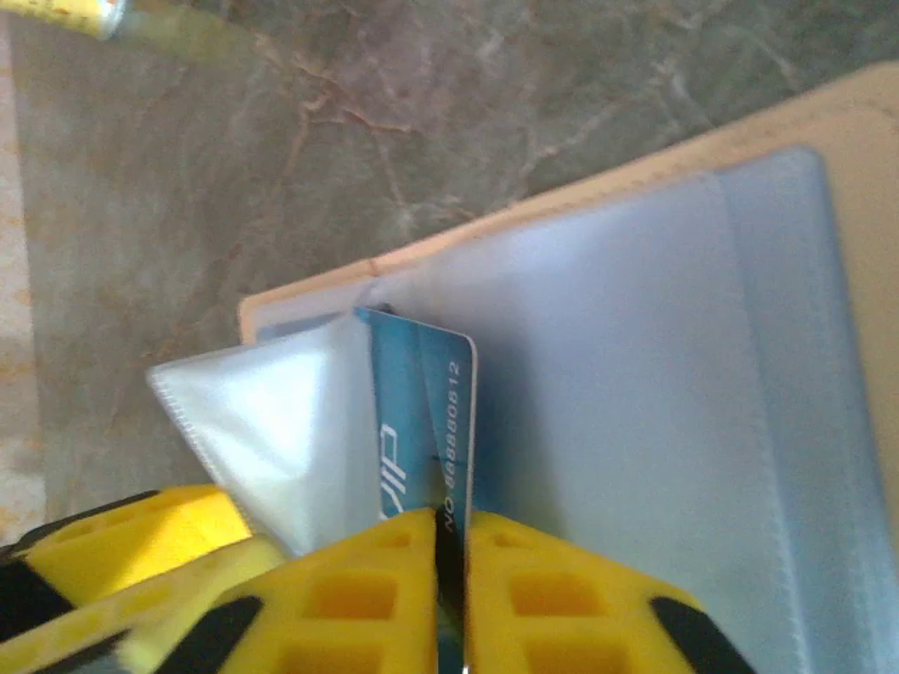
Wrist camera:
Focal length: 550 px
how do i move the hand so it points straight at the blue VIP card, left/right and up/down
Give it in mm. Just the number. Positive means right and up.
(-6, 24)

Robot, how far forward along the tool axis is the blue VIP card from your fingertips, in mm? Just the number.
17

